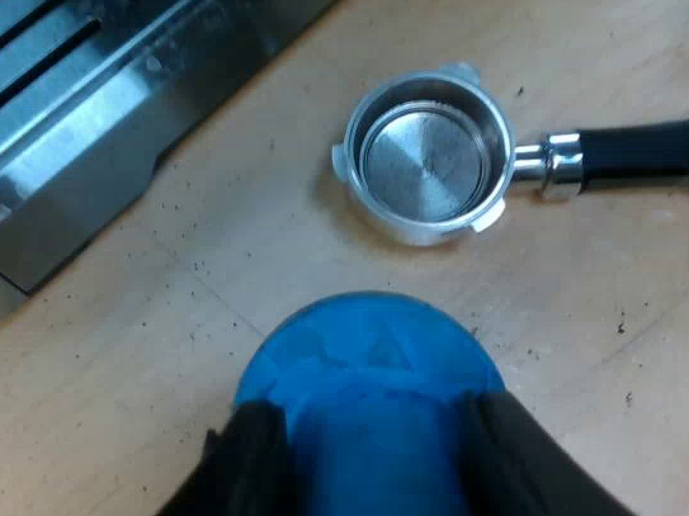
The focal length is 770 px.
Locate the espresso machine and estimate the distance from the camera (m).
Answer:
[71, 132], 0.248 m

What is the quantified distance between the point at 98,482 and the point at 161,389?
3.8 cm

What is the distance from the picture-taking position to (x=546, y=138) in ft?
0.976

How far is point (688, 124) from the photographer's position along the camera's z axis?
0.301 meters

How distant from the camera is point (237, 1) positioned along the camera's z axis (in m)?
0.269

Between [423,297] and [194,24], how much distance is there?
0.128m

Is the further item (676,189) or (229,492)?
(676,189)

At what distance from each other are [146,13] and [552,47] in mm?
171

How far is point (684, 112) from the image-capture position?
1.082ft

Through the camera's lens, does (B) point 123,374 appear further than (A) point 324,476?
Yes

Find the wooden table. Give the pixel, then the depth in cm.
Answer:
(97, 424), 27.4 cm

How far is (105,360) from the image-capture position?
0.920 ft

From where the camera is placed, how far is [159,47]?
25.9 cm

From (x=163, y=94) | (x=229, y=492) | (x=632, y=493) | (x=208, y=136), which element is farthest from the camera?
(x=208, y=136)

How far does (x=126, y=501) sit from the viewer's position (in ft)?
0.876

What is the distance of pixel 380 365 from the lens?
0.401 feet

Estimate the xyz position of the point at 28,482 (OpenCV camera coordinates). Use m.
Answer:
(-0.109, 0.078, 0.266)

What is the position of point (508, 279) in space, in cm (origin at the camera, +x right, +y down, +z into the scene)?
(6.4, 0.9, 30.2)

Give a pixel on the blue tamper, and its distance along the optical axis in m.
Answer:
(369, 348), 0.124 m

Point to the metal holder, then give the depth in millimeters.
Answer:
[429,156], 295 millimeters

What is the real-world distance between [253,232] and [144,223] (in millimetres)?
42
